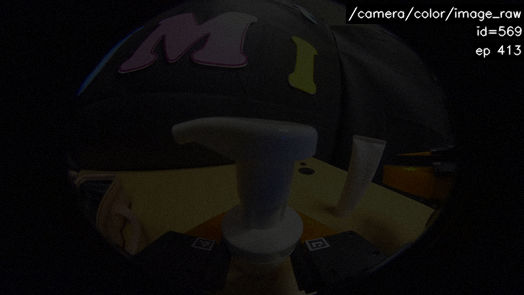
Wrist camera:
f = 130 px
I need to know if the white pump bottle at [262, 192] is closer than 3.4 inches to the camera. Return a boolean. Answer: true
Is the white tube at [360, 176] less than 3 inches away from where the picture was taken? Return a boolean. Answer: false
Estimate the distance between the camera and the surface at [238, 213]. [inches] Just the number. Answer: 3.6
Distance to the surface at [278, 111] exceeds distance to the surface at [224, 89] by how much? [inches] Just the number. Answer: 4.0
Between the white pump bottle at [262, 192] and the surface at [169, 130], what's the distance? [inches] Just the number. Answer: 13.6
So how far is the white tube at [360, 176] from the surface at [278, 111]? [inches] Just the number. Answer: 12.4
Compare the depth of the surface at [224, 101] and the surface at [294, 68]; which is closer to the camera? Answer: surface at [224, 101]
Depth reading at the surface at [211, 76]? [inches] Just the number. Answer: 10.5
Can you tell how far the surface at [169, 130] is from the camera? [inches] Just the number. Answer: 11.2
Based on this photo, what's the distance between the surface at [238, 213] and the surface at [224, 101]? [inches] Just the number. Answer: 11.9
